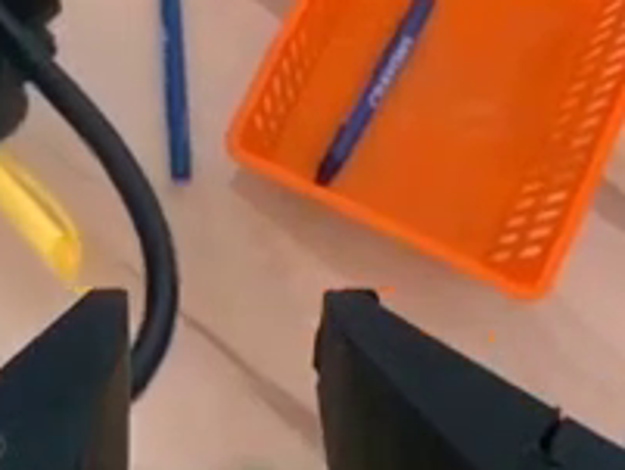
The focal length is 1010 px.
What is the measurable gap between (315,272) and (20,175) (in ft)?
0.38

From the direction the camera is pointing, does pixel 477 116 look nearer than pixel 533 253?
No

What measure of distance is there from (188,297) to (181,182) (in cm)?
4.4

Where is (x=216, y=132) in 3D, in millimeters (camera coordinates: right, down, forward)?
(-39, -40, 392)

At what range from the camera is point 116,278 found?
379 mm

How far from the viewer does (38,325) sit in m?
0.37

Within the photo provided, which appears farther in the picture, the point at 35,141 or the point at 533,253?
the point at 35,141

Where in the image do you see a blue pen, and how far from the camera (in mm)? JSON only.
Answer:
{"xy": [374, 88], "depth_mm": 390}

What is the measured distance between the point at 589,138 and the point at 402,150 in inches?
2.72

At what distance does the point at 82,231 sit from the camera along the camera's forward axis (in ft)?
1.25

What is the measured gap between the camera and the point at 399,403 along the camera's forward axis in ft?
0.28

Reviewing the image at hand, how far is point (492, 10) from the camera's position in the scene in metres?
0.41

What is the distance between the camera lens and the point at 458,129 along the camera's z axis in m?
0.40

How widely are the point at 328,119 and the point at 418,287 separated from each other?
0.07 metres

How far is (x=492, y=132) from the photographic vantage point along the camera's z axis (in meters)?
0.40

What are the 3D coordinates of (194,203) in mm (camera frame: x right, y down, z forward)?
(-46, -12, 386)

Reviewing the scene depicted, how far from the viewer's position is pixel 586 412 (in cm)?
38.7
